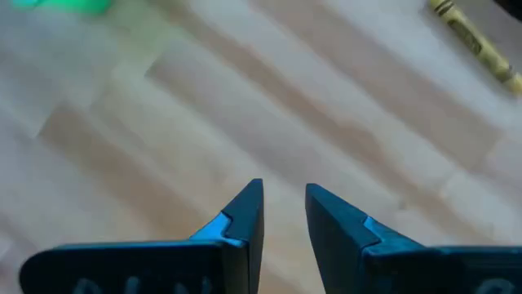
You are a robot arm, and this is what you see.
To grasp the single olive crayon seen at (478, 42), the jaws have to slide right.
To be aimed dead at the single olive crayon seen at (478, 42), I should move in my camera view up.
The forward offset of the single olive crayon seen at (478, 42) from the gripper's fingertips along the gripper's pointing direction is 0.095m.
